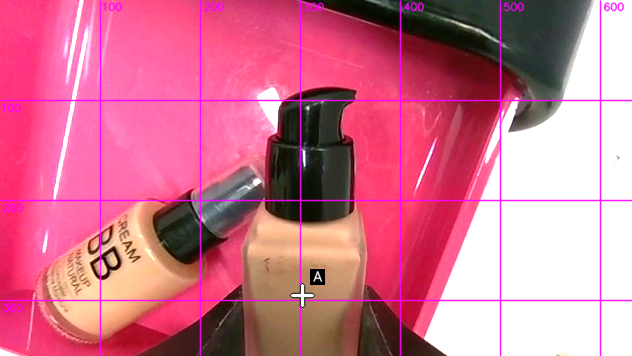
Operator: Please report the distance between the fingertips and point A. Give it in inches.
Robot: 1.3 in
